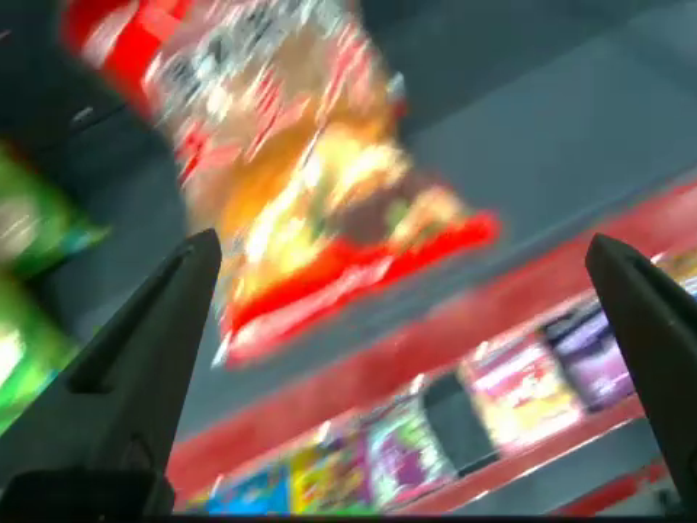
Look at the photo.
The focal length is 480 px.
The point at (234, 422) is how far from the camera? ~10.8 inches
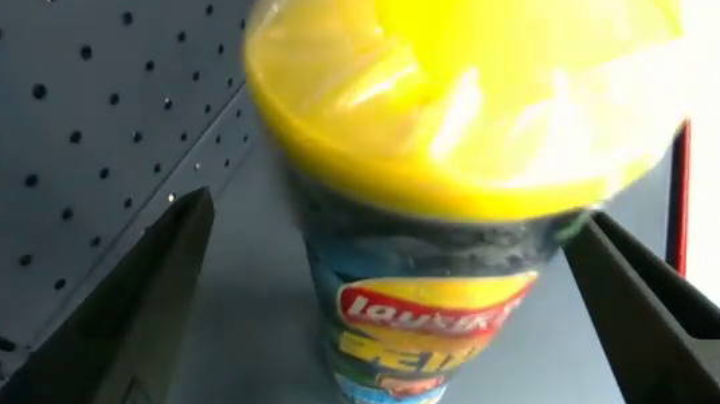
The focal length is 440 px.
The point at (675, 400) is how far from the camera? ~3.1 inches
